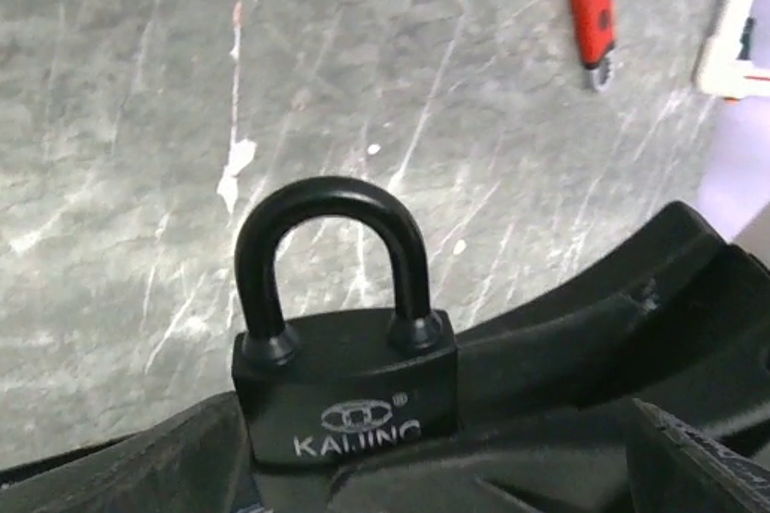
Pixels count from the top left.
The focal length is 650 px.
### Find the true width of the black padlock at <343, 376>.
5.1 cm

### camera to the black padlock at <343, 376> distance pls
14.5 cm

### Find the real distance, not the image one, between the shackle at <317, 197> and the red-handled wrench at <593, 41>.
38.3 cm

